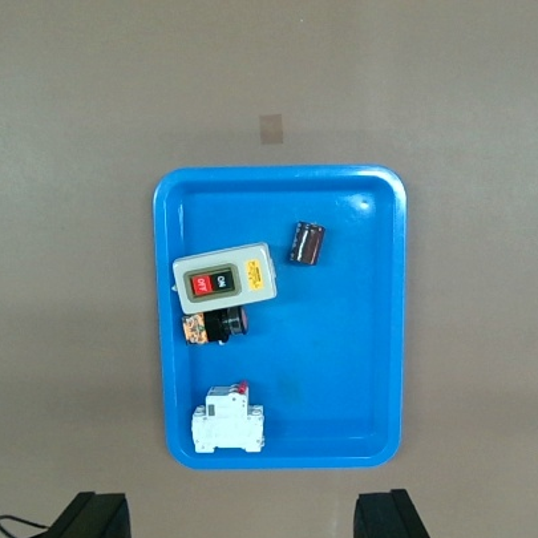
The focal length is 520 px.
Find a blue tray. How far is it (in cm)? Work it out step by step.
Pixel: (319, 359)
Opposite edges: (279, 168), (279, 466)
Size in pixels = 466 - 168 = 298 px
True size: about 32.5 cm
Depth = focal length * true size / size in pixels = 520 * 32.5 / 298 = 56.7 cm
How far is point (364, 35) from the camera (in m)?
0.53
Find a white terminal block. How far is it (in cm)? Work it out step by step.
Pixel: (227, 421)
Opposite edges: (193, 417), (263, 417)
Size in pixels = 263 - 193 = 70 px
True size: about 7.7 cm
Depth = focal length * true size / size in pixels = 520 * 7.7 / 70 = 57.2 cm
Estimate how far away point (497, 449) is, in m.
0.61
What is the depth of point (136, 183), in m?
0.56
